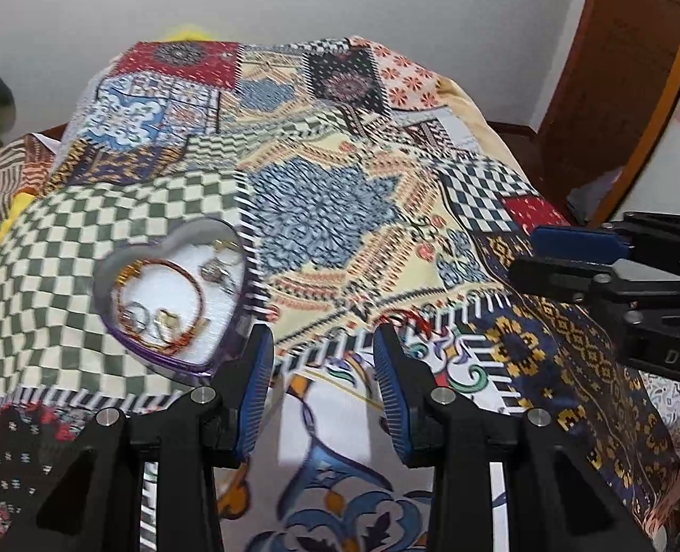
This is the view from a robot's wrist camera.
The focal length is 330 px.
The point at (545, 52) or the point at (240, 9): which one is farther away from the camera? the point at (545, 52)
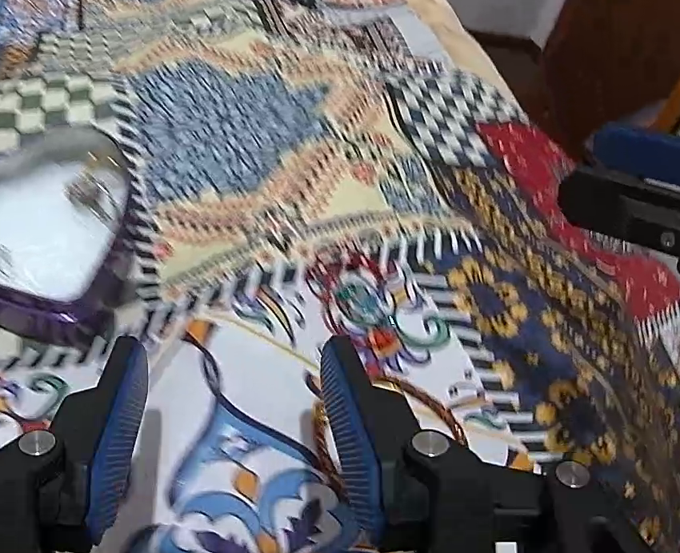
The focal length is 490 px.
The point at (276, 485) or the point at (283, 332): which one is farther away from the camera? the point at (283, 332)
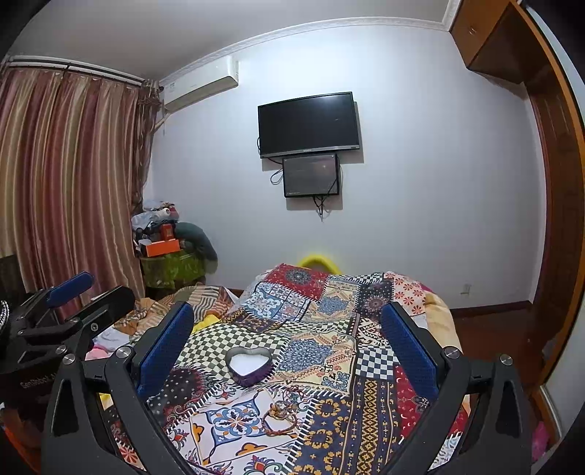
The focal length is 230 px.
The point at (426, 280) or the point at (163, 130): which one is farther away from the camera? the point at (163, 130)
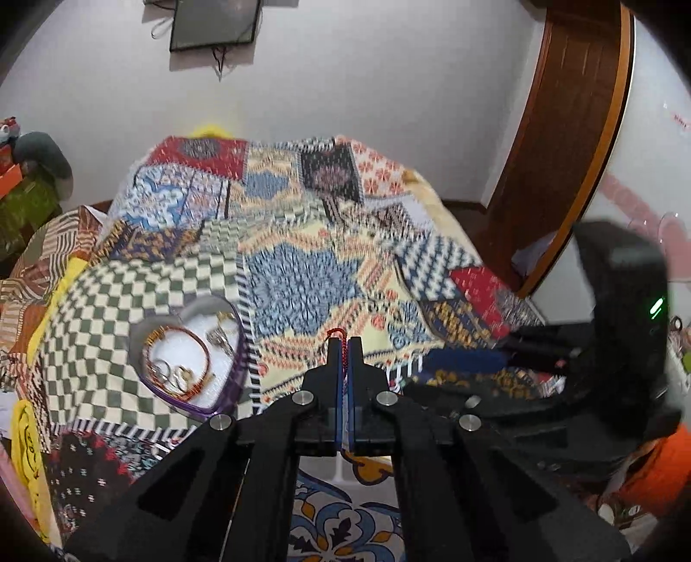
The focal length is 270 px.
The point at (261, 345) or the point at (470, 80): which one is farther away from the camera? the point at (470, 80)
